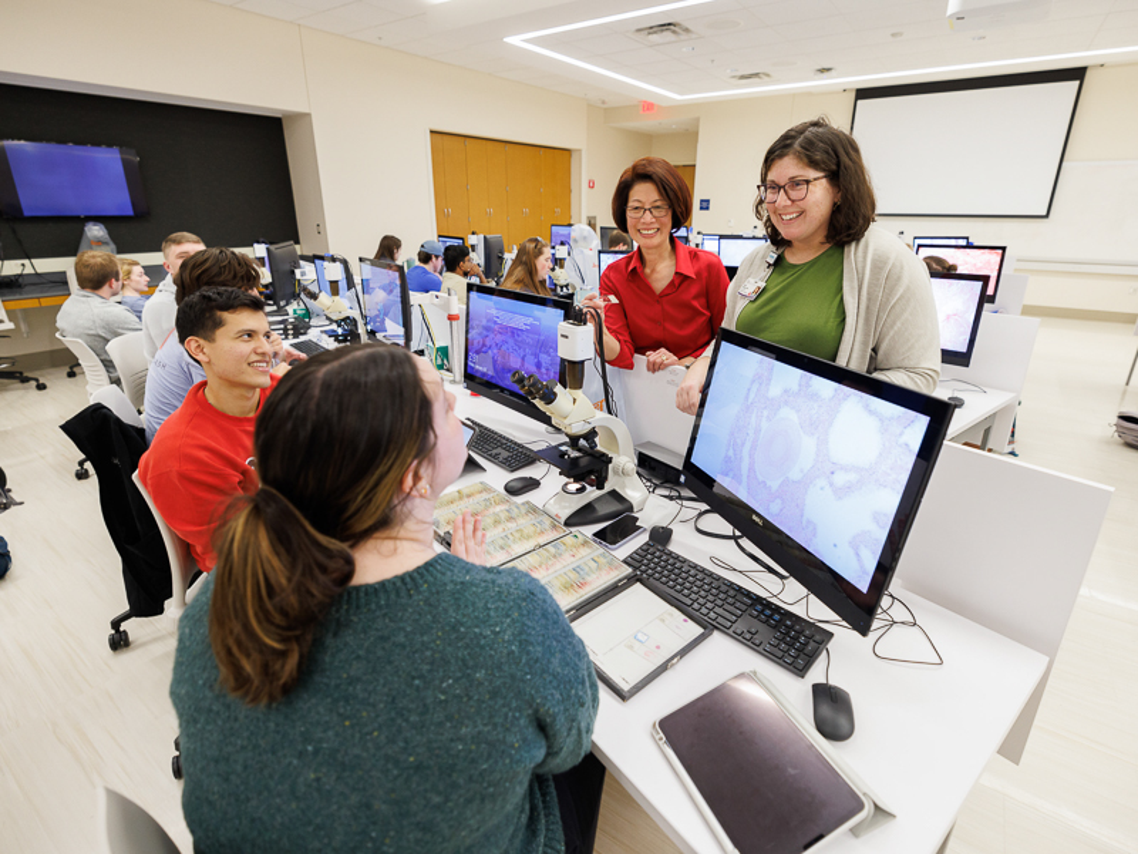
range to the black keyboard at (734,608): 128 cm
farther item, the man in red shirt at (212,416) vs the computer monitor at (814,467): the man in red shirt
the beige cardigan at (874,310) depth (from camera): 160 cm
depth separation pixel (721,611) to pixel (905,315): 29 cm
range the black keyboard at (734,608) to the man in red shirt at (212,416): 129 cm
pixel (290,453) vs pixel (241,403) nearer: pixel (290,453)
